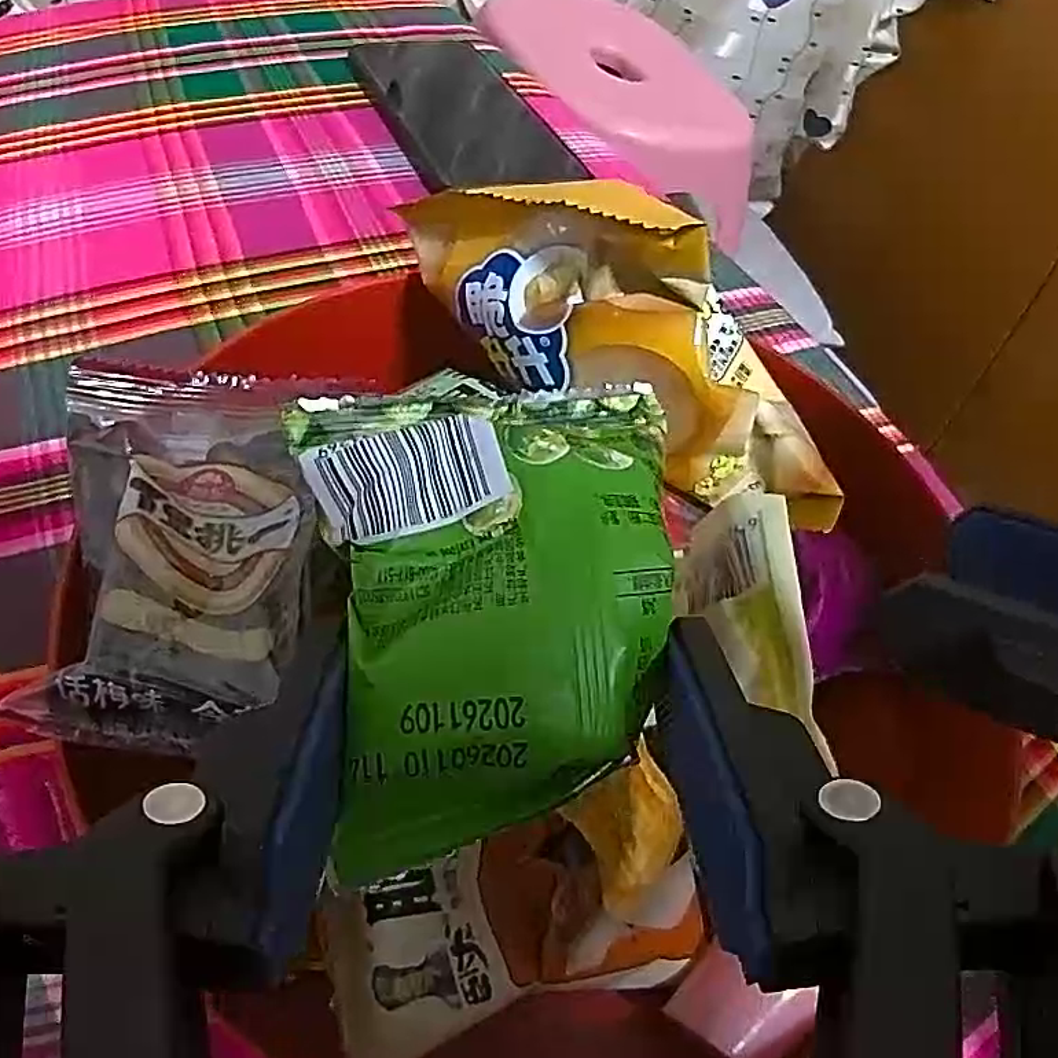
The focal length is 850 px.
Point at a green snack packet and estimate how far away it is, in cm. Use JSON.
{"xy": [510, 568], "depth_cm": 11.4}
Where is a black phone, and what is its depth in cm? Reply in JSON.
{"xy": [456, 121], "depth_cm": 39.2}
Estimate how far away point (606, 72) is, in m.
0.659
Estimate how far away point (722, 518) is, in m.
0.154
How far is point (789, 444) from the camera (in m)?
0.181
